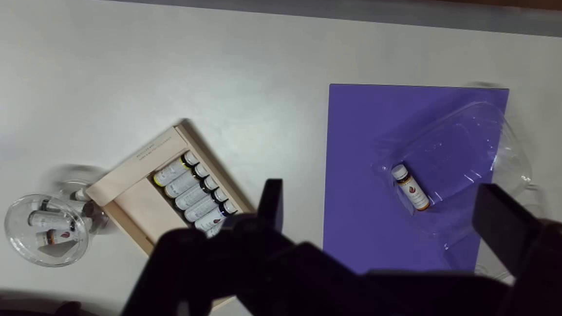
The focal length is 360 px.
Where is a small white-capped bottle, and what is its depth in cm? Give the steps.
Location: (185, 182)
Edges: (166, 194), (205, 168)
Size in pixels = √((205 − 166)² + (194 − 168)²) = 47 px
Real size ≈ 7.6 cm
Depth = focal length × real size / size in pixels = 360 × 7.6 / 47 = 58.2 cm
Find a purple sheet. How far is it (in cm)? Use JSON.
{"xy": [375, 239], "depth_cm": 59.4}
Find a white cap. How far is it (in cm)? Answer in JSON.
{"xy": [399, 171], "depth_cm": 52.3}
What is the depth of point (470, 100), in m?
0.522
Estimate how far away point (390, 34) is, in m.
0.496
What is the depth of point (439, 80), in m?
0.514
